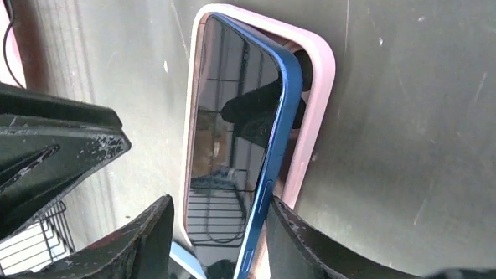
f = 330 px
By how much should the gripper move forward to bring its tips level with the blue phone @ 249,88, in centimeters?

About 2.7 centimeters

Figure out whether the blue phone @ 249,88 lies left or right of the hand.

Right

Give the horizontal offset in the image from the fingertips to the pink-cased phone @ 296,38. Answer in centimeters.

2.9 centimeters right

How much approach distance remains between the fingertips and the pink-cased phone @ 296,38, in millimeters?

About 31 millimeters

